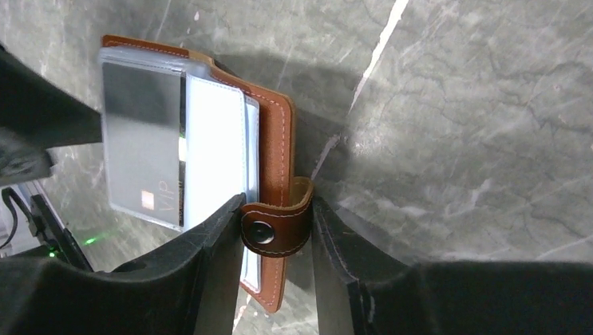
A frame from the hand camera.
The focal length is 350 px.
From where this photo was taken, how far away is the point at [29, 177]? The depth is 14.6 cm.
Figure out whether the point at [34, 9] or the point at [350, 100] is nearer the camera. The point at [350, 100] sits closer.
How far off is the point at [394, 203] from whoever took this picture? 13.0 cm from the camera.
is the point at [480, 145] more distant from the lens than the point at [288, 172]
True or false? false
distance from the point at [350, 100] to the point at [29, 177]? About 14.0 cm apart.
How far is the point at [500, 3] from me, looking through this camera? I'd say 9.5 cm.
